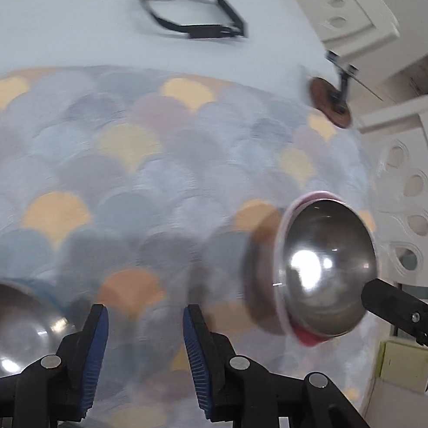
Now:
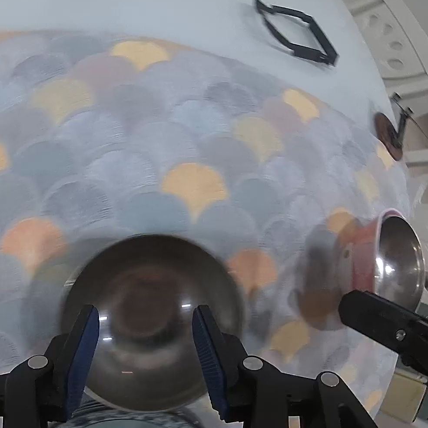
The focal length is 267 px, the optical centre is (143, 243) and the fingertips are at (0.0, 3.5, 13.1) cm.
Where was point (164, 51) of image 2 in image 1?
[25, 83]
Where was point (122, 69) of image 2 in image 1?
out of view
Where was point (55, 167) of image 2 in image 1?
out of view
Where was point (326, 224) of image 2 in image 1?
[232, 224]
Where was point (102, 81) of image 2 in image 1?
out of view
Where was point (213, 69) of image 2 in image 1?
[76, 84]
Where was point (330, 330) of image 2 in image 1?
[258, 342]
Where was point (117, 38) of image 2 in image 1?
out of view
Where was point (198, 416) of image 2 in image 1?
out of view
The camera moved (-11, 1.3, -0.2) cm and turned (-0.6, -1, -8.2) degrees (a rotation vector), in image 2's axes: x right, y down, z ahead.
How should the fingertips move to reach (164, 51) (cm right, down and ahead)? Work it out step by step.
Same point in image 1: (25, 83)
Lens distortion: too large to triangulate
Estimated depth ≈ 21.5 cm
Right of the camera ≈ 2.1 cm
Down from the camera ≈ -19.0 cm
Offset = (right, down, depth) - fingertips = (2.1, -19.0, 21.5) - (0.0, 3.5, 13.1) = (2.1, -22.5, 8.4) cm
Would the fingertips close on that exact spot? no
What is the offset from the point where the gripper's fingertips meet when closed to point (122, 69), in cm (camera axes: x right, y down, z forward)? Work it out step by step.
Same point in image 1: out of view, so can't triangulate
Estimated depth ≈ 20.9 cm
Right of the camera ≈ -1.9 cm
Down from the camera ≈ -16.1 cm
Offset = (right, down, depth) - fingertips = (-1.9, -16.1, 20.9) - (0.0, 3.5, 13.1) = (-1.9, -19.6, 7.8) cm
Would the fingertips close on that exact spot? no
